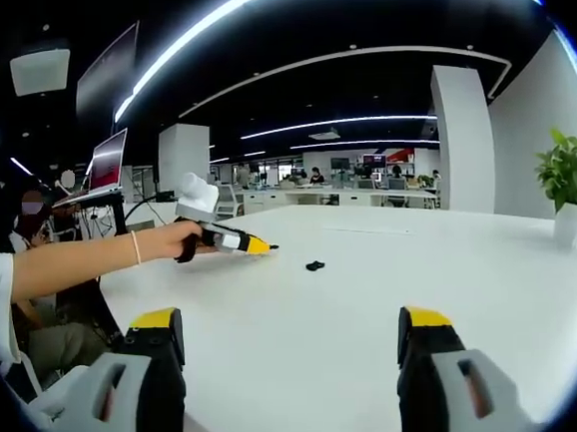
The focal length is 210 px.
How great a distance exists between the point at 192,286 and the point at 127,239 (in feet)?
0.43

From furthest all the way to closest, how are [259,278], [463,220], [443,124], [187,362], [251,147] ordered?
[251,147]
[443,124]
[463,220]
[259,278]
[187,362]

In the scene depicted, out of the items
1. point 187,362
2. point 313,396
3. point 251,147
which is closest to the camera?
point 313,396

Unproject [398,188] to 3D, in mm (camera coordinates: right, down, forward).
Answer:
(2190, -568, 3757)

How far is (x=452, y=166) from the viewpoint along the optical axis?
6.516 feet

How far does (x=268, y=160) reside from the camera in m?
5.23

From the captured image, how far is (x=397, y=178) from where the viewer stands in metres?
3.83

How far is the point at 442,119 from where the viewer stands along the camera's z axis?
207.0 cm

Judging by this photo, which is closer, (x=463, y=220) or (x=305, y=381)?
(x=305, y=381)

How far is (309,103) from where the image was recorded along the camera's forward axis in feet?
13.65

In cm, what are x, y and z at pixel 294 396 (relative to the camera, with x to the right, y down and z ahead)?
(0.4, 13.3, 11.2)

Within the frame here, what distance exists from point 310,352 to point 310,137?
5.23 metres

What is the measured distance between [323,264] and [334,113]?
5060mm

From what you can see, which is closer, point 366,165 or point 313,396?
point 313,396

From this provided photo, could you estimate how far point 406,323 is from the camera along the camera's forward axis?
0.09m

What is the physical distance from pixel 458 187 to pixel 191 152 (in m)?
5.32

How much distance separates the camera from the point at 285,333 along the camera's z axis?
19.1 centimetres

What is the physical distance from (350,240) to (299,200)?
279.2 centimetres

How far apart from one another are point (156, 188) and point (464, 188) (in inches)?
244.60

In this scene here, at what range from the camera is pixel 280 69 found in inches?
109.27

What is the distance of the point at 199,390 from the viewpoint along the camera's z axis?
0.11 m

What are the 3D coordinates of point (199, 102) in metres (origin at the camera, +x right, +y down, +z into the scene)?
(-1.871, -2.388, 3.652)

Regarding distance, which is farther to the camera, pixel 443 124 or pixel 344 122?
pixel 344 122
